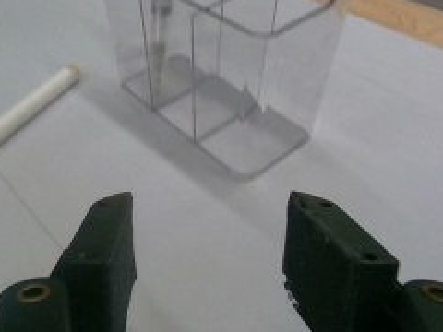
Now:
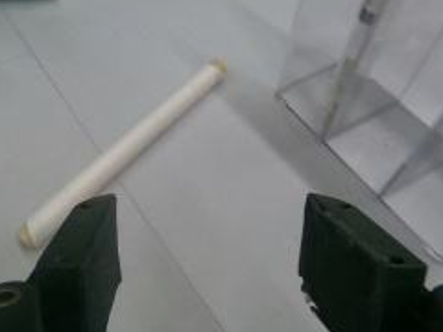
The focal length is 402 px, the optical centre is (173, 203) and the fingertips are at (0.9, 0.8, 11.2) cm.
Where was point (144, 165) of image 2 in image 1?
[11, 147]
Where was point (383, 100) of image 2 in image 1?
[202, 76]
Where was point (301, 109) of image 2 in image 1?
[141, 92]
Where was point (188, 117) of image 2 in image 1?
[50, 109]
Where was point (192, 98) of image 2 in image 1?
[51, 94]
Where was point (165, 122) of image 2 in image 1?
[26, 113]
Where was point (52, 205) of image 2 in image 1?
out of view
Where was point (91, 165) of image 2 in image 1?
out of view
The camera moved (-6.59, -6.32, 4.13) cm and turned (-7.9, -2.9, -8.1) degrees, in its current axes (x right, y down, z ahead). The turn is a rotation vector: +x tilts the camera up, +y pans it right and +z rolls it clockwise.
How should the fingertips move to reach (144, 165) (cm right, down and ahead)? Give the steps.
In image 1: (11, 147)
Lens distortion: small
Without the rotation = (11, 147) rotated by (7.9, 2.9, 8.1) degrees = (43, 69)
Shift in x = 43 - 144 = -101 px
Pixels from centre = 43 - 173 = -130 px
Depth = (focal length * move right - pixels from centre * move ahead) / shift = (402 * (-6.59) - (-130) * 4.13) / (-101) = (-2649.18 - (-536.9)) / (-101) = -2112.28 / (-101) = 20.9 cm
Right of the camera = (x - centre x) * depth / focal length = (144 - 173) * 20.9 / 402 = -1.5 cm
Down from the camera = (y - centre y) * depth / focal length = (165 - 203) * 20.9 / 402 = -2.0 cm
Offset = (right, down, depth) - fingertips = (-1.5, -2.0, 20.9) - (0.9, 0.8, 11.2) = (-2.4, -2.8, 9.7) cm
Would the fingertips close on that exact spot? no
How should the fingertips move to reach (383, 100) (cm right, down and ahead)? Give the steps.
In image 1: (202, 76)
Lens distortion: small
Without the rotation = (202, 76) rotated by (7.9, 2.9, 8.1) degrees = (247, 18)
Shift in x = 247 - 383 = -136 px
Pixels from centre = 247 - 173 = 74 px
Depth = (focal length * move right - pixels from centre * move ahead) / shift = (402 * (-6.59) - 74 * 4.13) / (-136) = (-2649.18 - 305.62) / (-136) = -2954.8 / (-136) = 21.7 cm
Right of the camera = (x - centre x) * depth / focal length = (383 - 173) * 21.7 / 402 = 11.3 cm
Down from the camera = (y - centre y) * depth / focal length = (100 - 203) * 21.7 / 402 = -5.6 cm
Offset = (right, down, depth) - fingertips = (11.3, -5.6, 21.7) - (0.9, 0.8, 11.2) = (10.4, -6.4, 10.5) cm
Would the fingertips close on that exact spot? no
